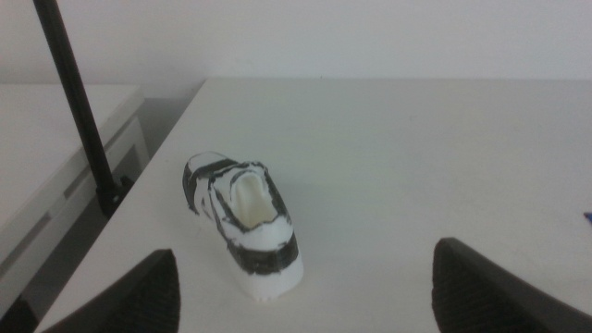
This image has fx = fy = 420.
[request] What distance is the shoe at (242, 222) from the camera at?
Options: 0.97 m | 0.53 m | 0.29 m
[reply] 0.29 m
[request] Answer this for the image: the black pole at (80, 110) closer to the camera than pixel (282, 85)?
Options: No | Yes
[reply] Yes
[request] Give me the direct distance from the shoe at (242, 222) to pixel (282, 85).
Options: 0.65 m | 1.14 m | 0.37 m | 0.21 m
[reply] 0.37 m
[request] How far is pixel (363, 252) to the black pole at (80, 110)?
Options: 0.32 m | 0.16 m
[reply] 0.32 m
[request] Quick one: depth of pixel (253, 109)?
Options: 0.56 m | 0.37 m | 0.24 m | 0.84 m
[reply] 0.56 m
